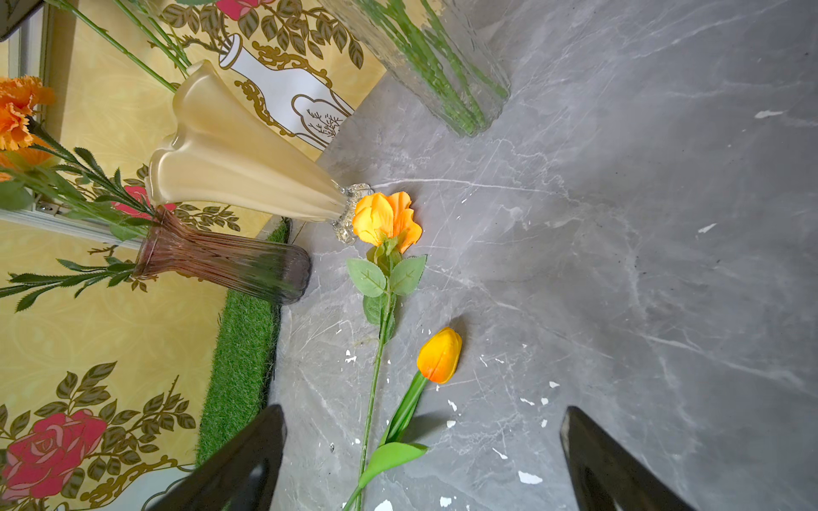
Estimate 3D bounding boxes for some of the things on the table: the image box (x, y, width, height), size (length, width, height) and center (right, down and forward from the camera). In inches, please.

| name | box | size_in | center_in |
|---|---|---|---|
| yellow tulip | [418, 327, 44, 58] | [1.7, 1.0, 1.2] | [1.3, 3.2, 9.8] |

